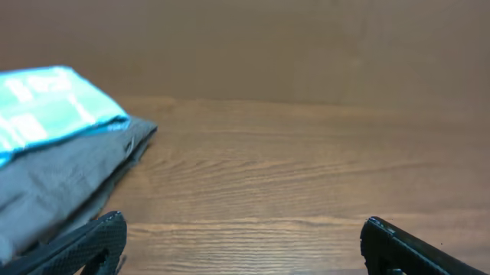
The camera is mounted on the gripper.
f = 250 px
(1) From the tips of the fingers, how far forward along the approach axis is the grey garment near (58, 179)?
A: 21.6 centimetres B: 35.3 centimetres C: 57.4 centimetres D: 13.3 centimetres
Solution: D
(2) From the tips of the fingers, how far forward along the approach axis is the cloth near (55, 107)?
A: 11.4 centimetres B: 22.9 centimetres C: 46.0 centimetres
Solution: B
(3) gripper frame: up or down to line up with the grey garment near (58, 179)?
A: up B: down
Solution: B
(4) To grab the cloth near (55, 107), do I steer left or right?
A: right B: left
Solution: B
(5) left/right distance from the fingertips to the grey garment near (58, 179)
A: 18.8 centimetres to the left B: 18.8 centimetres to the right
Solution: A
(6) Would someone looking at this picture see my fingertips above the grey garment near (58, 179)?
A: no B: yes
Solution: A
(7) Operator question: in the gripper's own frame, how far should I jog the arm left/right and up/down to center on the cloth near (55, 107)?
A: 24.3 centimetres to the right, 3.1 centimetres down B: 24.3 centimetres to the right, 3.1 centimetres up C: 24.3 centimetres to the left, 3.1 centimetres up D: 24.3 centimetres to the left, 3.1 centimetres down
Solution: D
